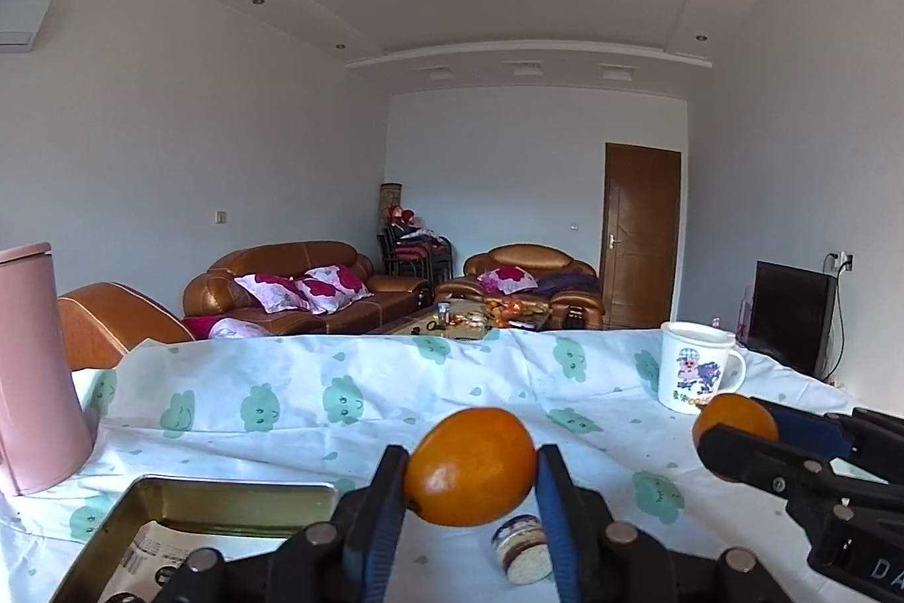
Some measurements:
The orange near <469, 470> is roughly 36 mm across.
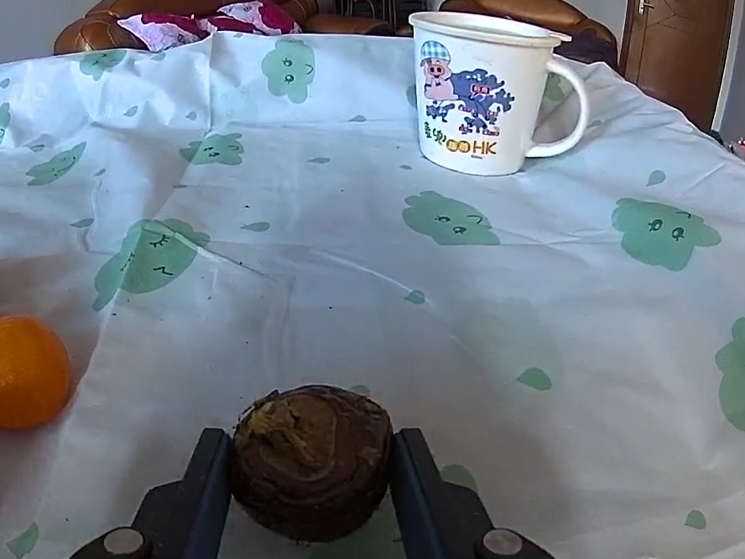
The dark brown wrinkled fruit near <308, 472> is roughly 34 mm across.
